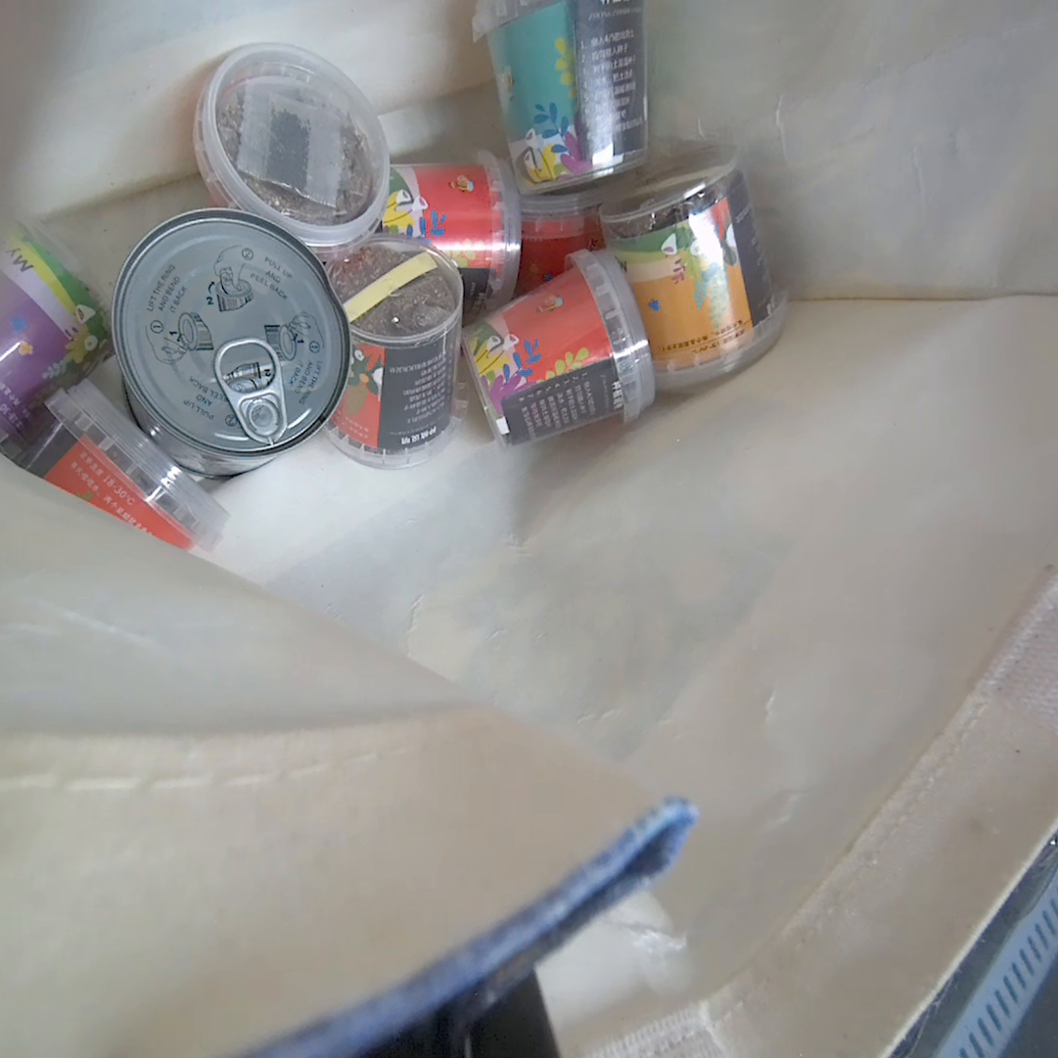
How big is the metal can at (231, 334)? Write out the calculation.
Actual size ≈ 7.3 cm
Endpoints: (124, 383), (331, 290)
Apparent size = √((331 − 124)² + (383 − 290)²) = 227 px
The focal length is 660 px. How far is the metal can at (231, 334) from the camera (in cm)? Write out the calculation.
Depth = focal length × actual size / apparent size = 660 × 7.3 / 227 = 21.2 cm
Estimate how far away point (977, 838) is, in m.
0.154
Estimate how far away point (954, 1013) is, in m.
0.384
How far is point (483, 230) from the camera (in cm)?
27.3
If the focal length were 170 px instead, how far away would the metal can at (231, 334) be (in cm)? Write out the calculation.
Depth = focal length × actual size / apparent size = 170 × 7.3 / 227 = 5.5 cm
